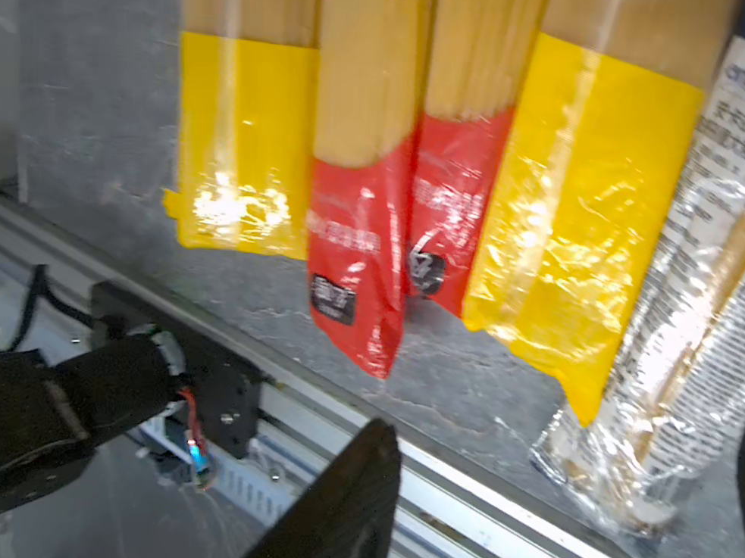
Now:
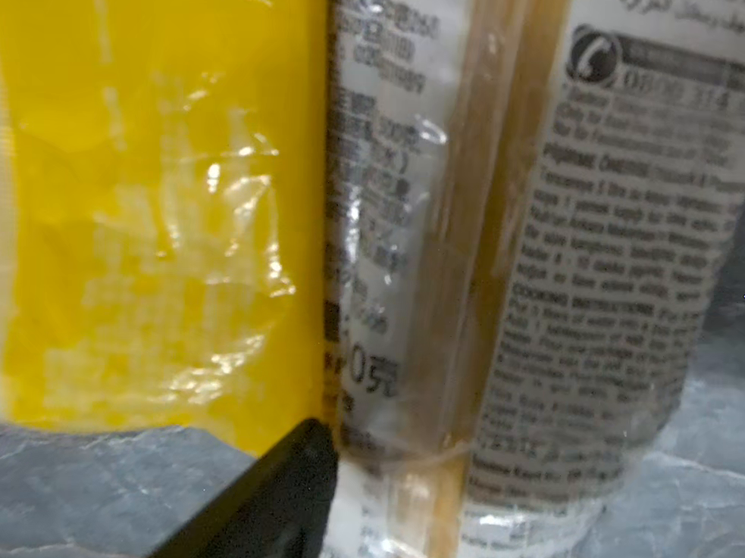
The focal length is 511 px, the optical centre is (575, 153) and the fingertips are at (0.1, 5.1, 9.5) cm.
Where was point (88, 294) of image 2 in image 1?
[549, 311]
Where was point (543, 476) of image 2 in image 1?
[689, 437]
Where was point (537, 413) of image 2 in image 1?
[693, 408]
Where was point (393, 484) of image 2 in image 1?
[625, 422]
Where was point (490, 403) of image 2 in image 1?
[677, 398]
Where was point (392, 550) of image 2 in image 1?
[617, 450]
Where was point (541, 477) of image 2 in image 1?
[688, 436]
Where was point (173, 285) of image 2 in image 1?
[578, 316]
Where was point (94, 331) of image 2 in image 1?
[549, 324]
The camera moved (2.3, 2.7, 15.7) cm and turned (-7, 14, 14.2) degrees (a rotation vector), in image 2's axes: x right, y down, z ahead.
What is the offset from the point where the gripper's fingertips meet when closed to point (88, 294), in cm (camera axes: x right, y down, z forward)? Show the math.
Same point in image 1: (549, 311)
Lens distortion: small
Corrected for the turn = (549, 311) rotated by (7, -14, -14.2) degrees = (457, 266)
Disparity in x = 457 - 88 = 369 px
Pixels from centre = 457 - 575 = -118 px
Depth = (focal length * move right - pixels from centre * move ahead) / disparity = (511 * 2.3 - (-118) * 15.7) / 369 = (1175.3 - (-1852.6)) / 369 = 3027.9 / 369 = 8.2 cm
Right of the camera ≈ -7.8 cm
Down from the camera ≈ 2.1 cm
From the fingertips = (right, down, depth) - fingertips = (-7.8, 2.1, 8.2) - (0.1, 5.1, 9.5) = (-7.9, -3.0, -1.3) cm
Is that point where the fingertips would close? no
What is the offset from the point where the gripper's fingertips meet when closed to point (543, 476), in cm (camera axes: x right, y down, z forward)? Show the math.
Same point in image 1: (689, 437)
Lens distortion: small, but non-square pixels can throw off triangulation
Depth by eye ≈ 9.2 cm
Right of the camera ≈ -0.6 cm
Down from the camera ≈ 5.4 cm
From the fingertips = (right, down, depth) - fingertips = (-0.6, 5.4, 9.2) - (0.1, 5.1, 9.5) = (-0.7, 0.3, -0.3) cm
Is that point where the fingertips would close? yes
